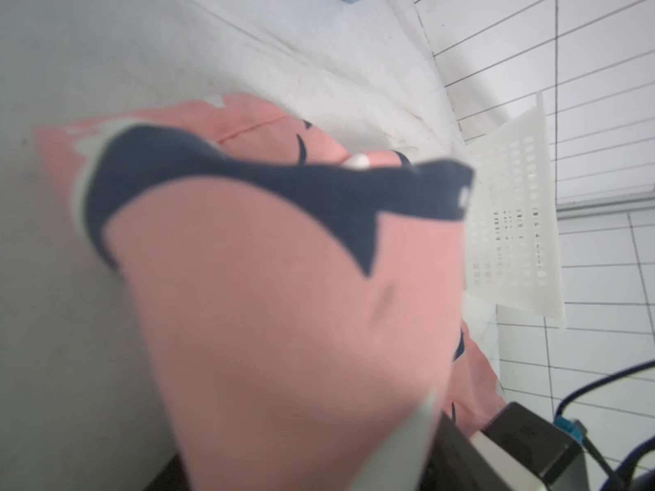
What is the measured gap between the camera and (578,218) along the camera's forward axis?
0.651 m

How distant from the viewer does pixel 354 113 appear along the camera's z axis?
0.188 metres

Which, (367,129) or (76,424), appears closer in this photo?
(76,424)

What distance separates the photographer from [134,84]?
0.247 ft

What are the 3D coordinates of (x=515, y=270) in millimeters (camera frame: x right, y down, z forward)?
(233, 29, 360)

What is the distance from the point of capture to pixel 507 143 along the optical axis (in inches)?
14.39

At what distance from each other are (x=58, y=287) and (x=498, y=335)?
0.796 meters

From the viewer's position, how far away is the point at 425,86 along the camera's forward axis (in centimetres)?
35.2

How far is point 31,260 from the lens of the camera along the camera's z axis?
5.7cm

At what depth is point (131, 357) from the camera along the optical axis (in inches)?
2.85

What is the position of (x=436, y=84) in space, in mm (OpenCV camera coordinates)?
(151, -212, 396)

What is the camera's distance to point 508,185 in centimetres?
36.4

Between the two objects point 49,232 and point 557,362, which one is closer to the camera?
point 49,232

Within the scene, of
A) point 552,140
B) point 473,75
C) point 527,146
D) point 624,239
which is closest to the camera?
point 527,146

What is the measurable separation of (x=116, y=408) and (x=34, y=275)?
0.037 metres

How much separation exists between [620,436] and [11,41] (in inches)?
34.67

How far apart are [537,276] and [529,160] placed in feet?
0.423
